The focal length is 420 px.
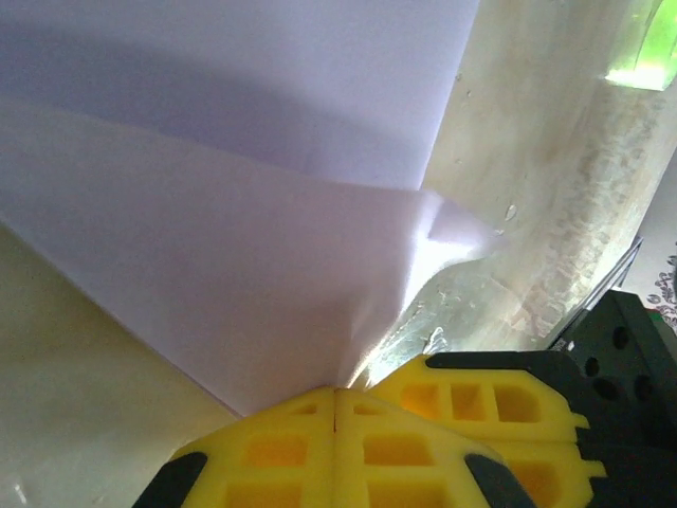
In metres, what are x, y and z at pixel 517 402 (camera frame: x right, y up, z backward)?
(0.047, -0.037, -0.105)

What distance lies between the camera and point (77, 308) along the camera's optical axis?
0.06 m

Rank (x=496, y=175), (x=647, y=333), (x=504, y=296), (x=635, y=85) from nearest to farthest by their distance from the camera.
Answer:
(x=647, y=333)
(x=496, y=175)
(x=504, y=296)
(x=635, y=85)

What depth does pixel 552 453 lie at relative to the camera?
0.295ft

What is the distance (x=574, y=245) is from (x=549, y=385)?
0.19 metres

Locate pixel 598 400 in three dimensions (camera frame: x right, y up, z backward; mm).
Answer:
(66, -35, -102)

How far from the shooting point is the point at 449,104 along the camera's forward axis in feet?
0.32

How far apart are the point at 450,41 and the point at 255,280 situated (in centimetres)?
6.5

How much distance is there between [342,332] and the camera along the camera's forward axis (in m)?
0.09

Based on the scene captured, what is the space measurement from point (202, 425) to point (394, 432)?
37 millimetres

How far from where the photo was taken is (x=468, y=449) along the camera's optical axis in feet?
0.21

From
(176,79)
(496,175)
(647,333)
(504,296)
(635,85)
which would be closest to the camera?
(176,79)

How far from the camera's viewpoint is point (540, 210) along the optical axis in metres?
0.18

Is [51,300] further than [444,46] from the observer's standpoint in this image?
No

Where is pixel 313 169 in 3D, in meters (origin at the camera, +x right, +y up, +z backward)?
(-0.003, 0.016, -0.074)

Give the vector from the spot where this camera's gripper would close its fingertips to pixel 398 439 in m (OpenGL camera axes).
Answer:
(0.011, 0.003, 0.023)

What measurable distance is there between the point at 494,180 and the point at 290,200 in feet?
0.29

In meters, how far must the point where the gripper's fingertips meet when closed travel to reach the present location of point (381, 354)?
0.03

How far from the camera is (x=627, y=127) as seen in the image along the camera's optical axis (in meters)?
0.24

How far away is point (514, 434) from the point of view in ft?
0.31

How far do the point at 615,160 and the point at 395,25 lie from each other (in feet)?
0.80

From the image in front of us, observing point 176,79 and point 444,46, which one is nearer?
point 176,79

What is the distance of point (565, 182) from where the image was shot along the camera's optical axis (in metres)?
0.19

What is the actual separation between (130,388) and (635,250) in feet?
2.13

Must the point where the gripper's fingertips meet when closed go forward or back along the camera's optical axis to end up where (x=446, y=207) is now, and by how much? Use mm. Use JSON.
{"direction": "forward", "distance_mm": 21}

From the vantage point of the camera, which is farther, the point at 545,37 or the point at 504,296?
the point at 504,296

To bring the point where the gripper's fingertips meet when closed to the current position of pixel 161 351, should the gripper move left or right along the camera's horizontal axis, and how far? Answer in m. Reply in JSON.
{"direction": "left", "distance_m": 0.028}
